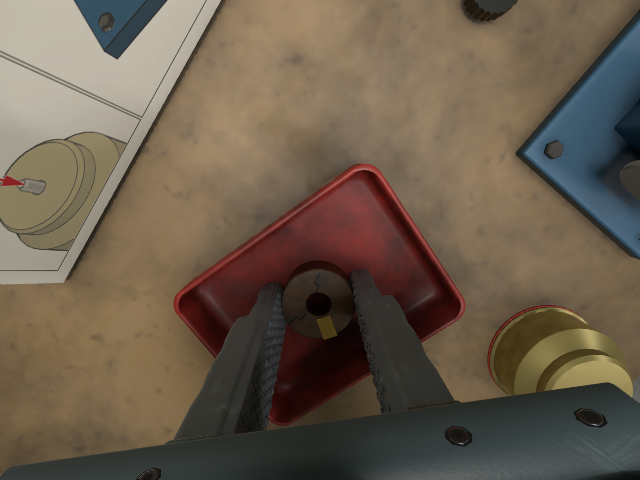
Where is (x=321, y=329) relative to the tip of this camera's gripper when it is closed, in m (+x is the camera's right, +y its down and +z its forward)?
(0.002, 0.018, -0.012)

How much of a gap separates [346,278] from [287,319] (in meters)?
0.040

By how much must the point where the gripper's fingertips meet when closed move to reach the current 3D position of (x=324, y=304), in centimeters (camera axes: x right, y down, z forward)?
(0.4, 0.6, 0.0)

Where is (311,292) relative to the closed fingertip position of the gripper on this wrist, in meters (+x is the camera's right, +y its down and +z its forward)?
(-0.004, -0.004, -0.017)

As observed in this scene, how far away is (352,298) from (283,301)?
3.8 centimetres

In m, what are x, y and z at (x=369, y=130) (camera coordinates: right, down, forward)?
(0.028, -0.061, 0.194)

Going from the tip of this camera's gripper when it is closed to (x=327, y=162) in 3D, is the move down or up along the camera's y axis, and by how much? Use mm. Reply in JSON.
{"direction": "up", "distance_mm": 76}

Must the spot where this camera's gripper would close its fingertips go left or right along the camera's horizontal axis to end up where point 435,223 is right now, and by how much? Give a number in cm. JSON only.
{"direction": "right", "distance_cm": 6.9}

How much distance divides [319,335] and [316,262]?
0.041m

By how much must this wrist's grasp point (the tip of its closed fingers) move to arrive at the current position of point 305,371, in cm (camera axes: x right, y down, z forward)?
(-0.8, 5.2, 1.8)

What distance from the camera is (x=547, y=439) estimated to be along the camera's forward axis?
0.198 feet

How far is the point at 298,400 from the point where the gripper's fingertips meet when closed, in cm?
6.7

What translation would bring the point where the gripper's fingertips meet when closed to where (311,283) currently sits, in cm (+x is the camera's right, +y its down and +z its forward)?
(-0.4, -0.9, -1.8)

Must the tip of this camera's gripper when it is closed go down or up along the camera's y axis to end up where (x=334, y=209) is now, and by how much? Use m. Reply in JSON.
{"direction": "up", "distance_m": 0.050}

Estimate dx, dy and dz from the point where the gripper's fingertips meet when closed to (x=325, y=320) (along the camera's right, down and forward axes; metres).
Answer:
(0.004, 0.012, -0.013)

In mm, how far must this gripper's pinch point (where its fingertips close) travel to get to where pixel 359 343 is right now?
44

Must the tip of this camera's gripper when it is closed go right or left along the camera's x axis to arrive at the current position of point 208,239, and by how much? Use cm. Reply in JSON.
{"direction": "left", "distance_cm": 6.5}

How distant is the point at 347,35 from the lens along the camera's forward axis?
183 mm

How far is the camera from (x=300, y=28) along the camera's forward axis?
18.2 centimetres

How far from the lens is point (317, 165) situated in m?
0.198
